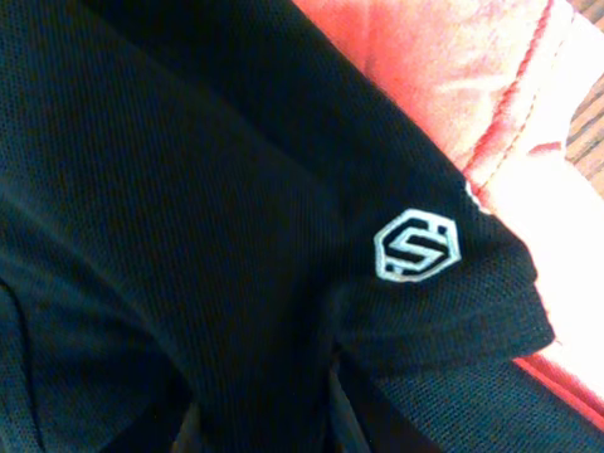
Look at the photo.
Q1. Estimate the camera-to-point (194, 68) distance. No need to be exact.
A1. about 90 mm

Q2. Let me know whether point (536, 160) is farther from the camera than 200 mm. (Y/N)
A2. N

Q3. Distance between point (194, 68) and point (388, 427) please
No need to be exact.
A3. about 80 mm

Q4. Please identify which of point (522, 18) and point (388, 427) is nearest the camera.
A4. point (388, 427)

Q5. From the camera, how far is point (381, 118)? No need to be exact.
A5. about 90 mm

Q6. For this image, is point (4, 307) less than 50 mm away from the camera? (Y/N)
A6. N

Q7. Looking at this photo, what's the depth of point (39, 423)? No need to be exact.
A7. about 91 mm

